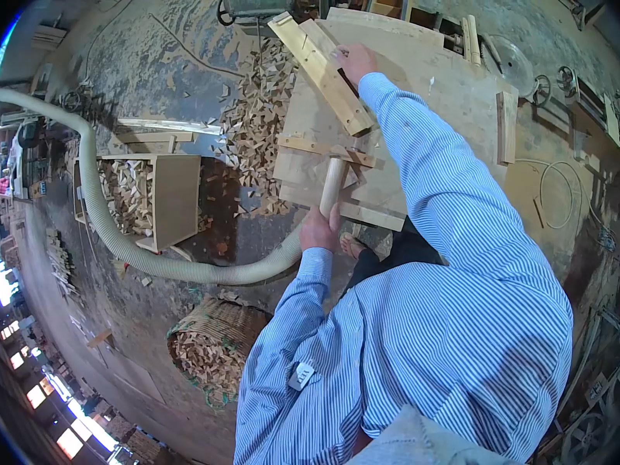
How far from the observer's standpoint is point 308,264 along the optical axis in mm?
537

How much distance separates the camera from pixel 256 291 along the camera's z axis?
171.7cm

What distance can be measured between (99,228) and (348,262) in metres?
1.63

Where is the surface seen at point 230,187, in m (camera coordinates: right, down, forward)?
(-0.533, -0.300, 1.514)

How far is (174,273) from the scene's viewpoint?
182.5 cm

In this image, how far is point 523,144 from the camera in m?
1.09

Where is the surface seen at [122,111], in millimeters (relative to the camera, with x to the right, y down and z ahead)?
(-1887, -1213, 1601)

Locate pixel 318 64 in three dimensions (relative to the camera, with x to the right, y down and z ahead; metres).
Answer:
(0.017, -0.421, 0.490)

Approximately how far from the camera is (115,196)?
1.19 meters

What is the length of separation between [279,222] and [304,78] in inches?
42.87

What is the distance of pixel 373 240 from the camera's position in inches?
57.13

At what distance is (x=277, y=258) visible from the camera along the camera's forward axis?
5.093 feet

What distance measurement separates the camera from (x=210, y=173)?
1.47 metres

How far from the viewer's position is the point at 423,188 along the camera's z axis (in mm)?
307

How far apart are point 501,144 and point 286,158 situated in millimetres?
587
